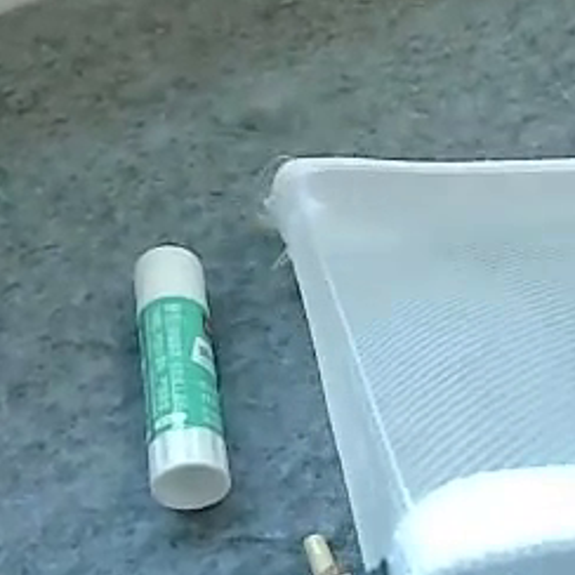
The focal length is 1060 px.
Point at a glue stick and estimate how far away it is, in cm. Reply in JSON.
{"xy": [184, 455], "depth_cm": 26.3}
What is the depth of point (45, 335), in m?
0.316
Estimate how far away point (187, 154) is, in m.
0.360
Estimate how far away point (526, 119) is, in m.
0.350
